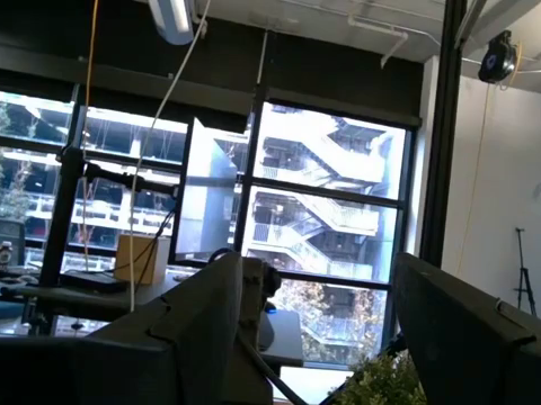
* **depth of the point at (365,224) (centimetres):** 358
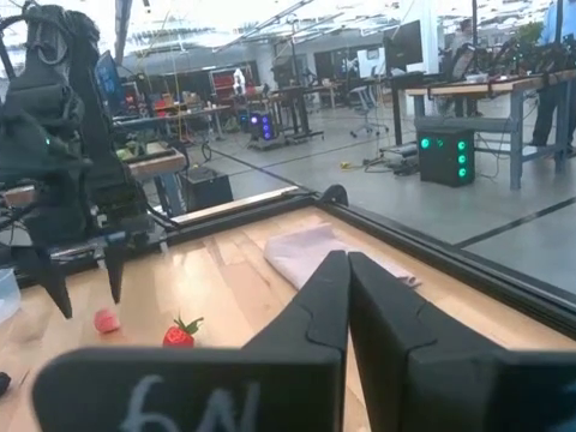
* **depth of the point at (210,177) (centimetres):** 290
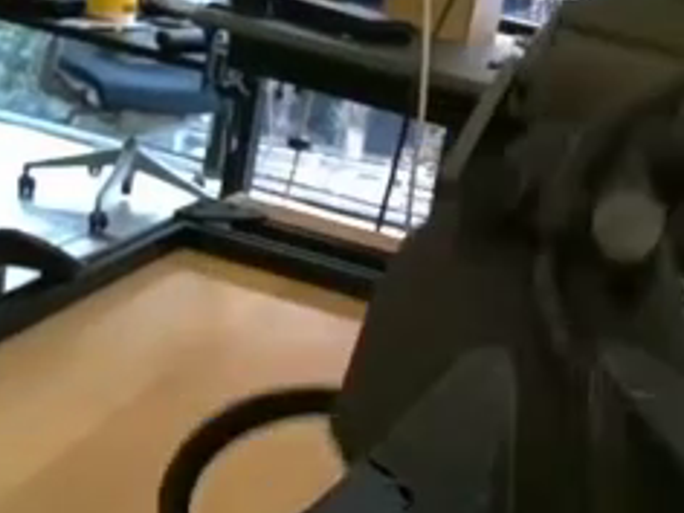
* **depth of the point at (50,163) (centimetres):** 340
